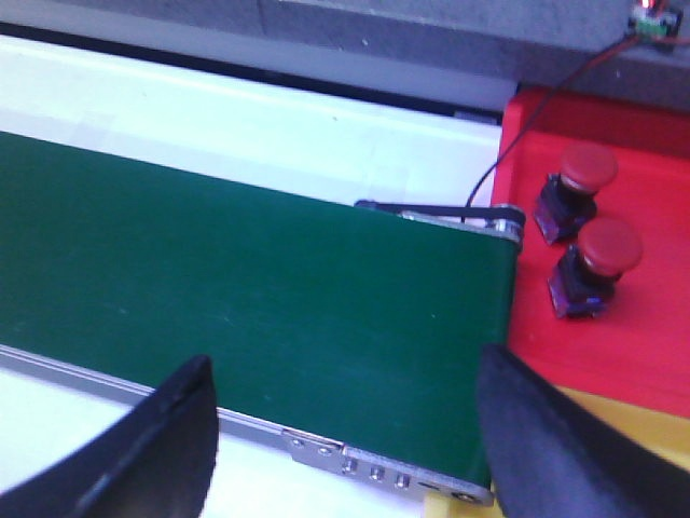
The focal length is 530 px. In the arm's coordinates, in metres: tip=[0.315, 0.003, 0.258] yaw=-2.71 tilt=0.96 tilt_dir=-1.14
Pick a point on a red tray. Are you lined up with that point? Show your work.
Red tray: at (626, 355)
Where the gripper would land if lowered straight down: (355, 515)
Offset right in the image ≈ 0.191 m
Offset up in the image ≈ 0.107 m
Image right, in the arm's axes = (cos(yaw), sin(yaw)) = (cos(-2.71), sin(-2.71)) = (-0.908, -0.418)
Image up, in the arm's axes = (-sin(yaw), cos(yaw)) = (0.418, -0.908)
Move = offset right × image right + offset up × image up = 0.191 × (-0.908, -0.418) + 0.107 × (0.418, -0.908) = (-0.129, -0.177) m
Target = tip + move = (0.315, 0.003) + (-0.129, -0.177) = (0.186, -0.174) m
Distance to move = √((-0.129)² + (-0.177)²) = 0.219 m
Lined up (within 0.02 m)? 0.219 ≥ 0.02, so no
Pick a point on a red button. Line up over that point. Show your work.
Red button: at (609, 243)
Where the gripper would land if lowered straight down: (355, 515)
Offset right in the image ≈ 0.162 m
Offset up in the image ≈ 0.149 m
Image right, in the arm's axes = (cos(yaw), sin(yaw)) = (cos(-2.71), sin(-2.71)) = (-0.908, -0.418)
Image up, in the arm's axes = (-sin(yaw), cos(yaw)) = (0.418, -0.908)
Move = offset right × image right + offset up × image up = 0.162 × (-0.908, -0.418) + 0.149 × (0.418, -0.908) = (-0.085, -0.203) m
Target = tip + move = (0.315, 0.003) + (-0.085, -0.203) = (0.230, -0.200) m
Distance to move = √((-0.085)² + (-0.203)²) = 0.220 m
Already lined up (within 0.02 m)? 0.220 ≥ 0.02, so no
